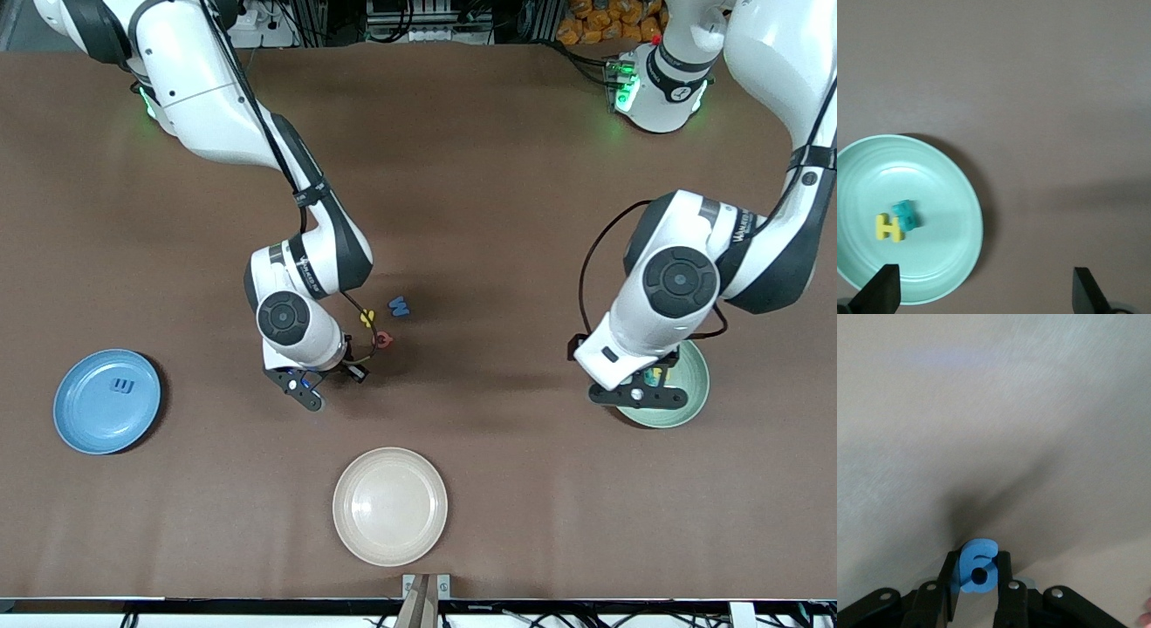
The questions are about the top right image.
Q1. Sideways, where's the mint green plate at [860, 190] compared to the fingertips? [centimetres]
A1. 16.3 cm left.

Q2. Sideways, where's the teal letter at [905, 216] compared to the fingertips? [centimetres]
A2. 10.3 cm left.

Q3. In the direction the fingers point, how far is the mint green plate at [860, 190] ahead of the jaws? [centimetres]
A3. Close to 18.7 cm.

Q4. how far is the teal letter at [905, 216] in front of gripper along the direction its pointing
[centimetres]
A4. That'd be 16.8 cm.

